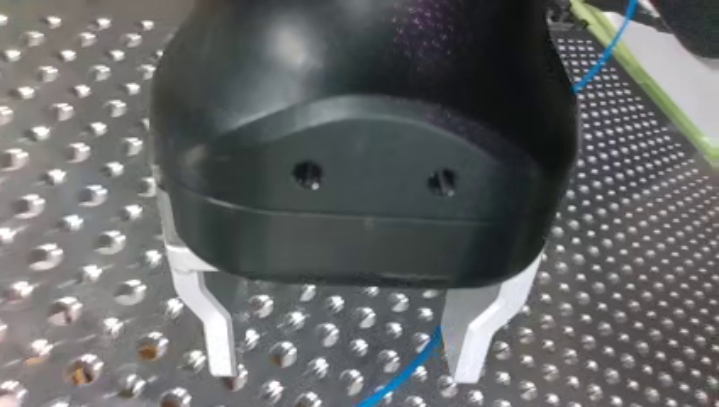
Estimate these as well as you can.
Prompt: So how much further back is the spot at column 531, row 338 than the spot at column 5, row 290, then? In centimeters, please. Return JSON.
Response: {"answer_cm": 7.1}

Prompt: What depth does the camera see the spot at column 294, row 372 at? In centimeters, please. Return JSON.
Response: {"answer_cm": 18.3}

Prompt: Find the depth of the spot at column 87, row 229. In centimeters, please. Return JSON.
Response: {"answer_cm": 17.6}

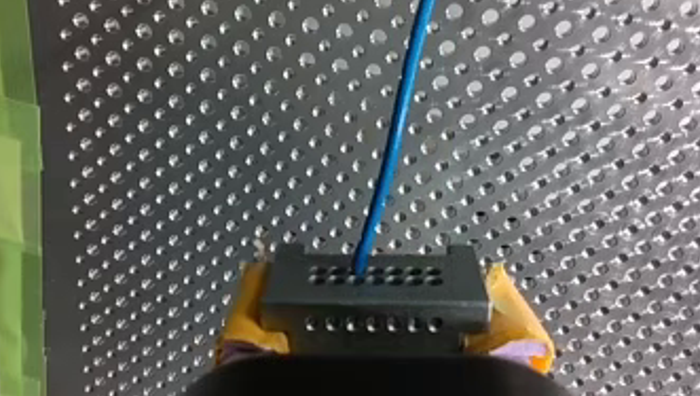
Prompt: What depth does the camera see the spot at column 665, row 206 at? In centimeters, please. Return JSON.
Response: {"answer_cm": 37.8}

Prompt: Find the depth of the spot at column 546, row 303. In centimeters, please. Return JSON.
Response: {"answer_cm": 41.8}

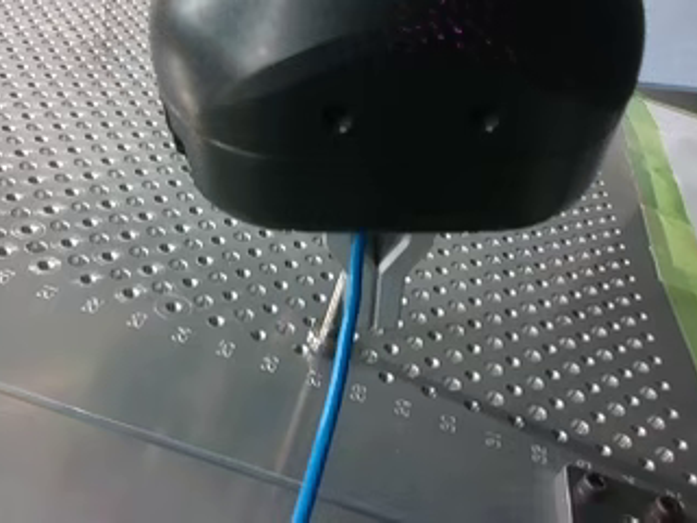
Prompt: What depth does the camera see the thin plain post seen at column 329, row 321 at? In centimeters, please. Return JSON.
Response: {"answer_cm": 29.1}

Prompt: Find the depth of the spot at column 273, row 447. In centimeters, please. Return JSON.
Response: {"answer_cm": 24.5}

